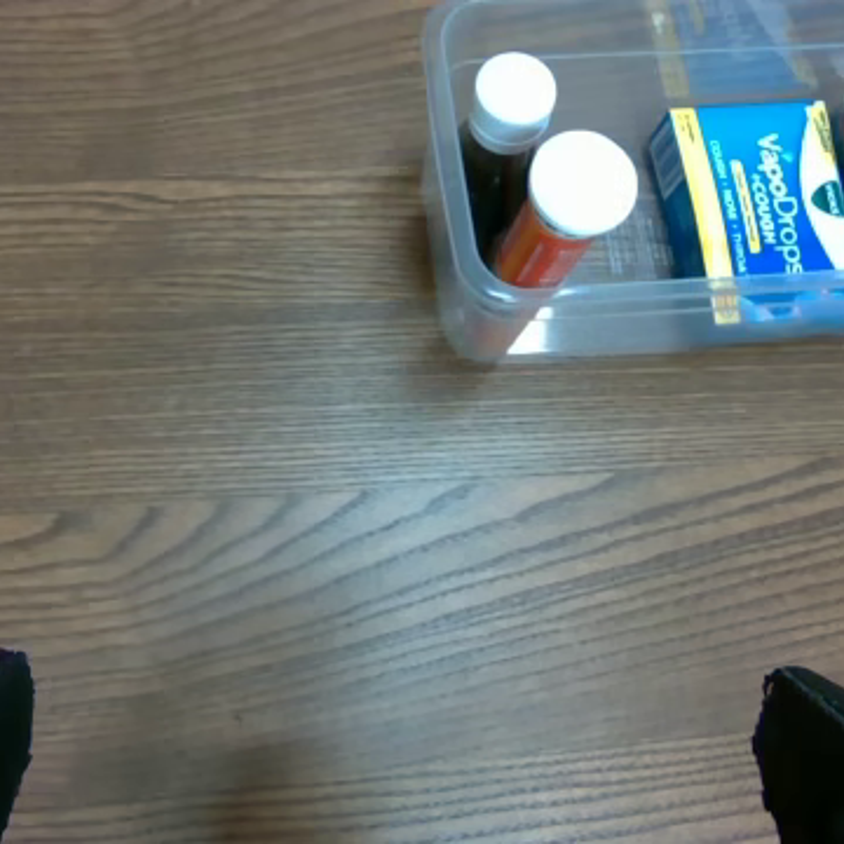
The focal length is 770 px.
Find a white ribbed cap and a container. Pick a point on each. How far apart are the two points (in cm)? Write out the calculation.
White ribbed cap: pixel (516, 83), depth ≈ 26.9 cm
Container: pixel (648, 57), depth ≈ 33.5 cm
Gap across the image ≈ 8.0 cm
Depth gap = 33.5 − 26.9 = 6.6 cm
Distance = √(gap across the image² + depth gap²) = √(8.0² + 6.6²) = 10.4 cm
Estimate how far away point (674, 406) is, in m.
0.370
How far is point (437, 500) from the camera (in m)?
0.348
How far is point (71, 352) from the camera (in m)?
0.348
